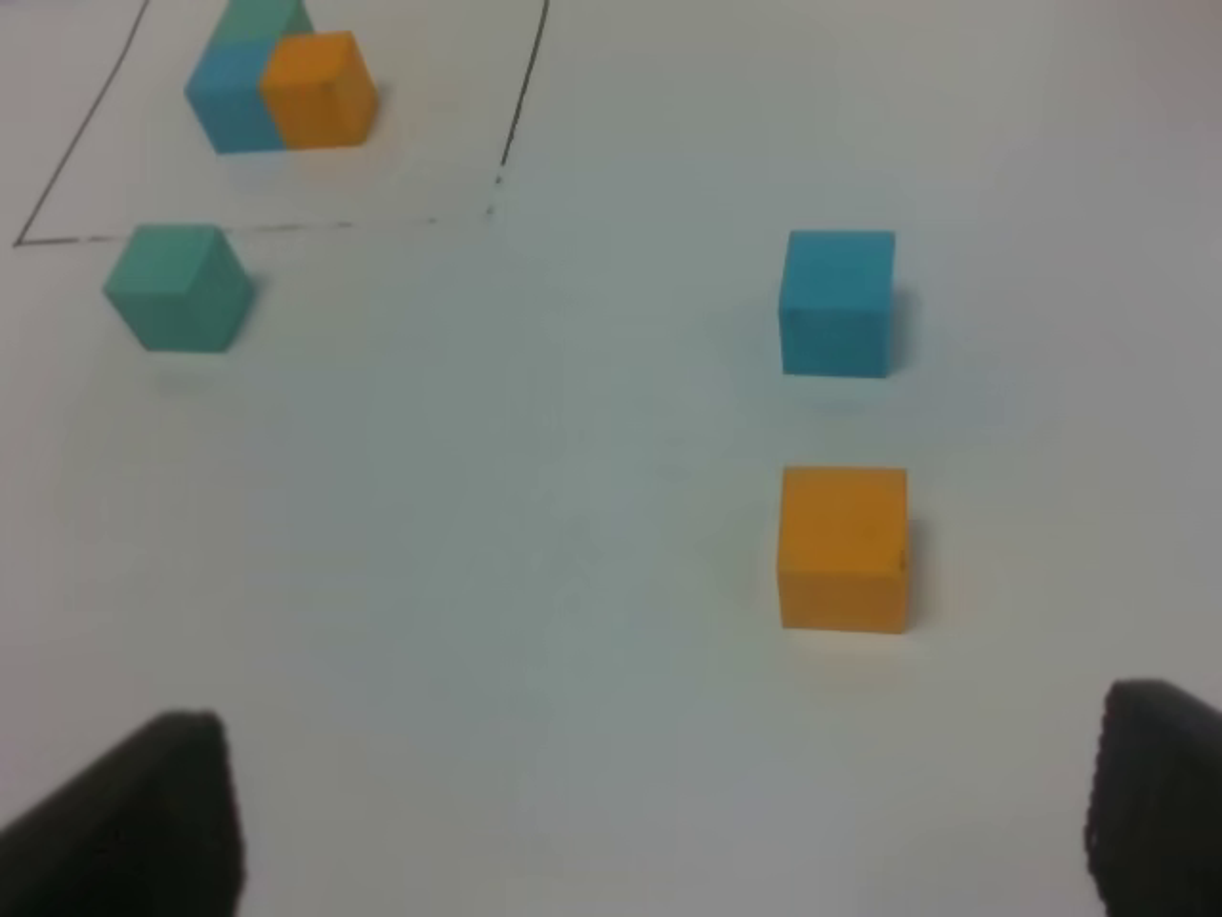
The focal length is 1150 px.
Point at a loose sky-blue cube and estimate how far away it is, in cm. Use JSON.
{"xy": [839, 304], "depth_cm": 40.7}
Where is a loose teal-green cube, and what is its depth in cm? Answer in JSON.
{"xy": [178, 287], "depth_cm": 46.4}
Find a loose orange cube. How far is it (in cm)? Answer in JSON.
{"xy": [841, 547], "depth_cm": 35.2}
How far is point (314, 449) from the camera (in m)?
0.452
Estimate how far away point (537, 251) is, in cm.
49.6
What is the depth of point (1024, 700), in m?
0.347
